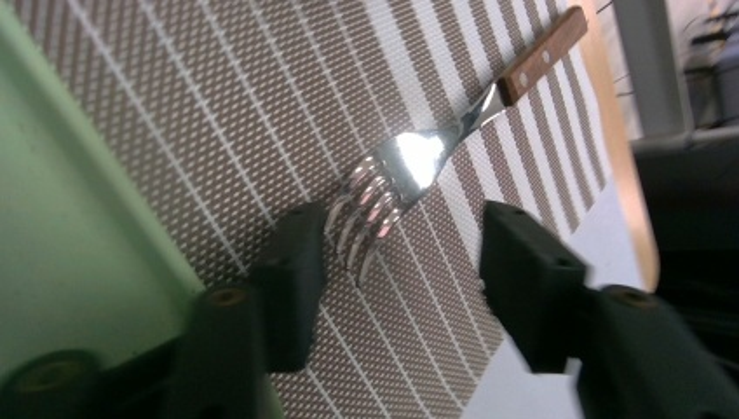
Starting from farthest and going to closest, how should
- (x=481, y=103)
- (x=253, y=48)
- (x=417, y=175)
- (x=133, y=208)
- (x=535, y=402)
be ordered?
(x=535, y=402), (x=481, y=103), (x=417, y=175), (x=253, y=48), (x=133, y=208)

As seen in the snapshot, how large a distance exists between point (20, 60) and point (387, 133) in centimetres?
8.8

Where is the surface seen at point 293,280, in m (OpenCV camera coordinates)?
(-0.013, 0.012, 0.066)

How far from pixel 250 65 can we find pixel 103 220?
4.9cm

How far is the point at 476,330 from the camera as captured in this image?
15.0cm

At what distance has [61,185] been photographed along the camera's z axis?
0.07 metres

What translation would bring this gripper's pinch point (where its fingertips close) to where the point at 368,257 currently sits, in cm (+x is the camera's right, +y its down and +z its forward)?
(-0.9, 0.8, 0.5)

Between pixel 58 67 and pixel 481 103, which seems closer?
pixel 58 67

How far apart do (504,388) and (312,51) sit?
0.15 metres

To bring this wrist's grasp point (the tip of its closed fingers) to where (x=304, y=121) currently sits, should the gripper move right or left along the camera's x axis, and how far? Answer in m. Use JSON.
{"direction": "left", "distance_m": 0.027}

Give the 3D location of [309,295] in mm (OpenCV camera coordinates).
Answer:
(-12, 17, 74)

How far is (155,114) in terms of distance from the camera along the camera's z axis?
0.08 meters

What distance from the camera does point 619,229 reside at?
0.24m

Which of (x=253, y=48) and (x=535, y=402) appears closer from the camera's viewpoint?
(x=253, y=48)

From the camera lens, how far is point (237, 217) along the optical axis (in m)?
0.09

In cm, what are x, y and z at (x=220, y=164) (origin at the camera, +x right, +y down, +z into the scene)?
(-3.5, -1.1, 9.0)

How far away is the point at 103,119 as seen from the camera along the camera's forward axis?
76mm

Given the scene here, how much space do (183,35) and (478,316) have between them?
0.14 metres

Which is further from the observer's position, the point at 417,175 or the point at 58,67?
the point at 417,175

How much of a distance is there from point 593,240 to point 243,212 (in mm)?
206

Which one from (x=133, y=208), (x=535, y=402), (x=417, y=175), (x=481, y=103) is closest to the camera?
(x=133, y=208)

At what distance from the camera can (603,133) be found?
0.24m

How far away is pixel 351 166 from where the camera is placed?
0.11 m

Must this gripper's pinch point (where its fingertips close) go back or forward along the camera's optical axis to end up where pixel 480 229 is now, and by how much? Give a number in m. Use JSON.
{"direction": "forward", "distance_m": 0.040}

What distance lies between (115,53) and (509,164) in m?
0.14

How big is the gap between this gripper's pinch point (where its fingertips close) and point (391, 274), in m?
0.02

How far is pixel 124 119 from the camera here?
0.08 m
